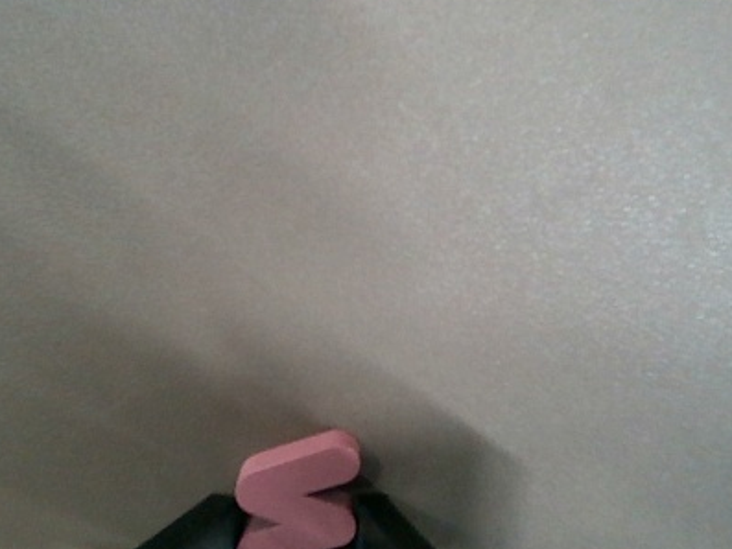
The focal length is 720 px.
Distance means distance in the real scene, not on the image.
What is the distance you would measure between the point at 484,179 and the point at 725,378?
6.4cm

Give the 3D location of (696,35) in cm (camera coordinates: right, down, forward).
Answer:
(5.9, -4.3, 12.9)

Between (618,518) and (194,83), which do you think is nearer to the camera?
(194,83)

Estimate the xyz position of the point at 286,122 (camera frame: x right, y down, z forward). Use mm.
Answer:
(-14, -28, 130)

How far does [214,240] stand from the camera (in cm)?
13.4

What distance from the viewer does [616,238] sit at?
137mm

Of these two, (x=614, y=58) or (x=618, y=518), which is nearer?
(x=614, y=58)

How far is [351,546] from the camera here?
14.1cm

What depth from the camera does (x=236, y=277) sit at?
13.6cm

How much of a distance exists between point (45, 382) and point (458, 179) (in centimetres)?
9.0

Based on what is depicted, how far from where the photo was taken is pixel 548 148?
0.133m

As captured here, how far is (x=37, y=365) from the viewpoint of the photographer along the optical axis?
0.453ft

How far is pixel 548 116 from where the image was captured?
13.1 centimetres

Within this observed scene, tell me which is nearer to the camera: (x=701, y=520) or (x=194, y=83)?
(x=194, y=83)

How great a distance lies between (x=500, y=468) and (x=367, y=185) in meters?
0.064

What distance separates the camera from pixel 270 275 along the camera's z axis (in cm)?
13.6

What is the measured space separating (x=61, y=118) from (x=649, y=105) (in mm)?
107

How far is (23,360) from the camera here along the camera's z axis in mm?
138

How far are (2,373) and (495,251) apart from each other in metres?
0.099

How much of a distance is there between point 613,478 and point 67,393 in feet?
0.368

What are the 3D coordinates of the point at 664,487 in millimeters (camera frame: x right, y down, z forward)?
(62, 44, 149)
